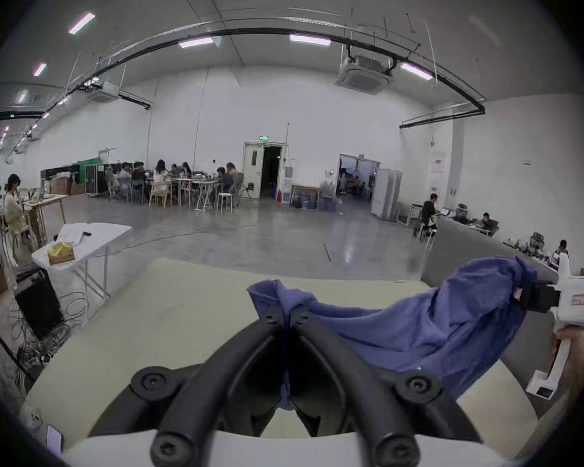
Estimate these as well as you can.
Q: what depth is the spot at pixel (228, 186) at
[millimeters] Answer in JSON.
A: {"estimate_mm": 4801}
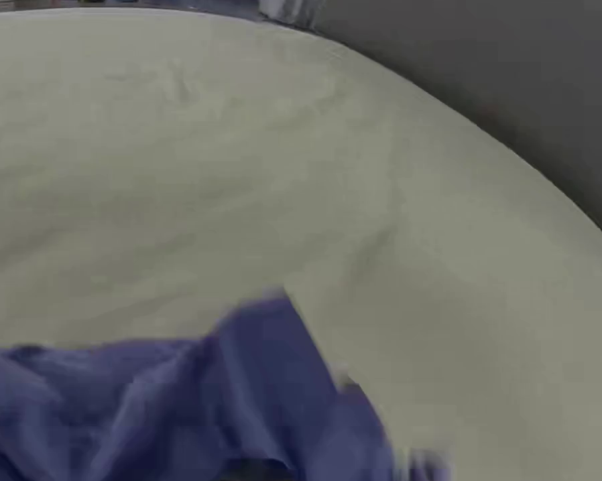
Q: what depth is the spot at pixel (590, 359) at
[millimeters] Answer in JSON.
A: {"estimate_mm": 277}
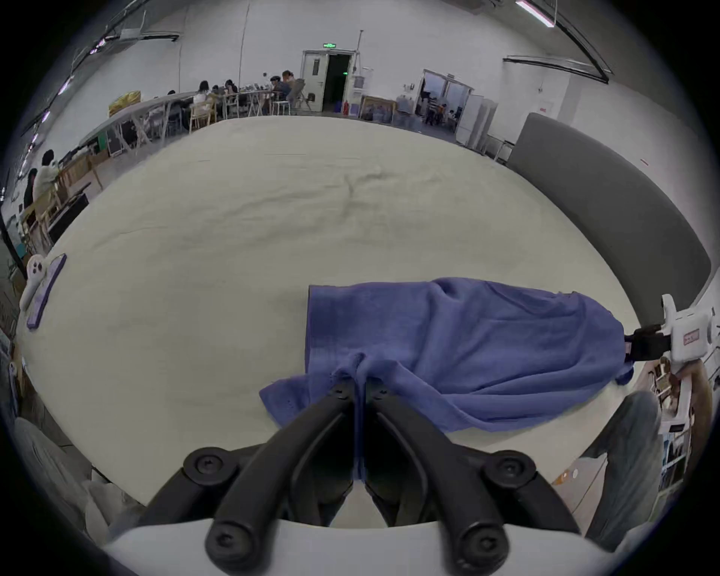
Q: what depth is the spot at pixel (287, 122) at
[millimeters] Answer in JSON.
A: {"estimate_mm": 735}
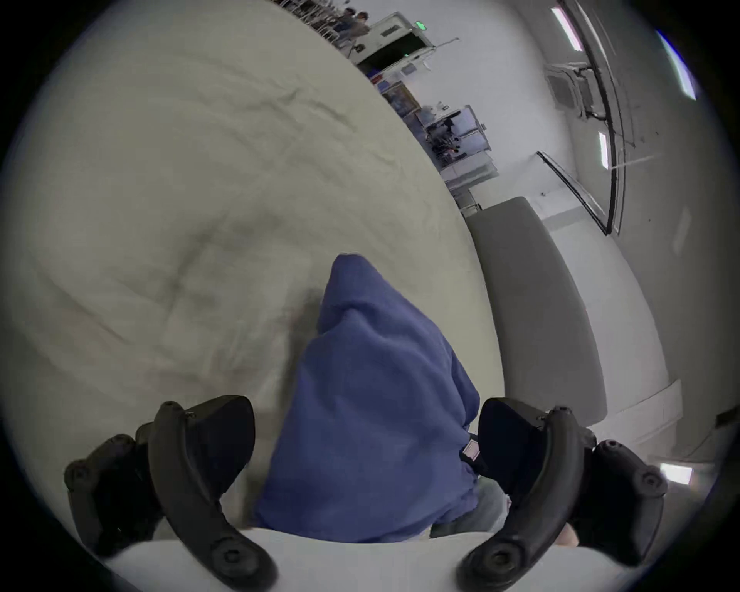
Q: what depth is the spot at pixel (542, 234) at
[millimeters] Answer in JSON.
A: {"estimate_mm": 1018}
